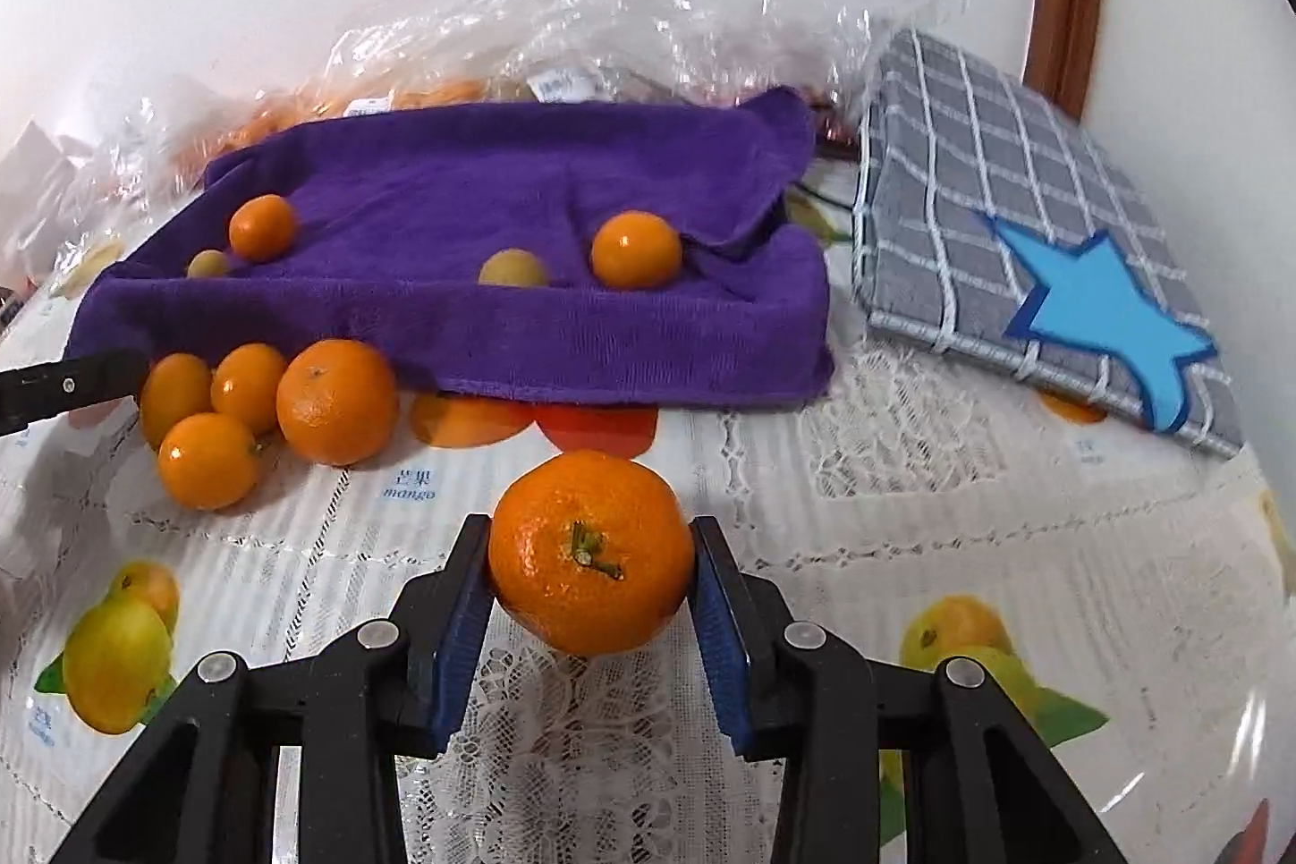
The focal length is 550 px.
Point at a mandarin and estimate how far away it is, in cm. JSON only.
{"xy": [245, 381], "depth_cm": 16.2}
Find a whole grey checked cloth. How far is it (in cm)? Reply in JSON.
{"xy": [965, 147], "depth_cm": 25.4}
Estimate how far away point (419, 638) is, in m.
0.077
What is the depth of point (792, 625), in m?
0.078
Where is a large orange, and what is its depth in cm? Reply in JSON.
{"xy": [592, 550], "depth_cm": 9.5}
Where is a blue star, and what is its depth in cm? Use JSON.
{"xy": [1060, 309], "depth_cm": 17.7}
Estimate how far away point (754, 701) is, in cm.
6.7
